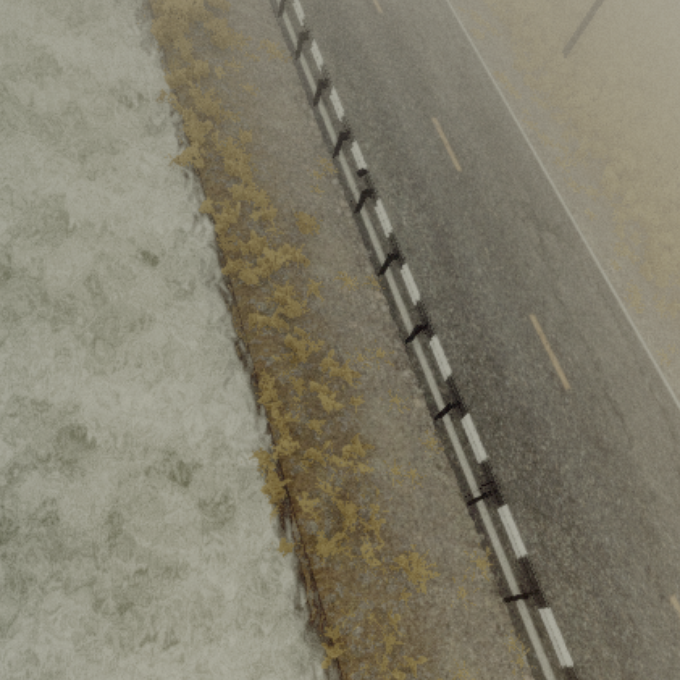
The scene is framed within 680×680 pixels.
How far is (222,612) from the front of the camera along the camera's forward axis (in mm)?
8926

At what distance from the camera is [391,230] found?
12822 mm

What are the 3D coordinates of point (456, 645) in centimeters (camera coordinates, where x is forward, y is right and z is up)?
(897, 218, -571)

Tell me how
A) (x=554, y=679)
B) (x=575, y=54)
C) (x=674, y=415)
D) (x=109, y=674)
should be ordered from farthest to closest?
(x=575, y=54), (x=674, y=415), (x=554, y=679), (x=109, y=674)

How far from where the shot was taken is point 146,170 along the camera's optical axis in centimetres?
1367

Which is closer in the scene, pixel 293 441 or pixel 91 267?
pixel 293 441

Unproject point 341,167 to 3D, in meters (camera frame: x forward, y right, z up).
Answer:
(14.76, 0.13, 4.64)

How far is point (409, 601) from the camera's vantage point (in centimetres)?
920

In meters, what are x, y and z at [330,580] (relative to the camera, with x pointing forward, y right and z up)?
(9.18, -0.16, -4.46)

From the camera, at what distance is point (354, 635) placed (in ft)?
28.7

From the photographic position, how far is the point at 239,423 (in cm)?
1072

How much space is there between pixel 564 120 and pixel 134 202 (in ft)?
51.7

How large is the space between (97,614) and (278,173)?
10754 millimetres

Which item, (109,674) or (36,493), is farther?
(36,493)

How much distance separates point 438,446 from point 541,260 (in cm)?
702

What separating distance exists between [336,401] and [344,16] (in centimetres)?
1407

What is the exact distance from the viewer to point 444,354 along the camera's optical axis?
40.1 ft

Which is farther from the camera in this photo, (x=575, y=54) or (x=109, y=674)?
(x=575, y=54)

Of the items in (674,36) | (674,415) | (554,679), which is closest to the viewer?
(554,679)

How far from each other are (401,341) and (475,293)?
2692mm

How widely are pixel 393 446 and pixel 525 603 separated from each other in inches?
161

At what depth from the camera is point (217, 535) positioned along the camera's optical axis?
9577 mm

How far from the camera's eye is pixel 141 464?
392 inches
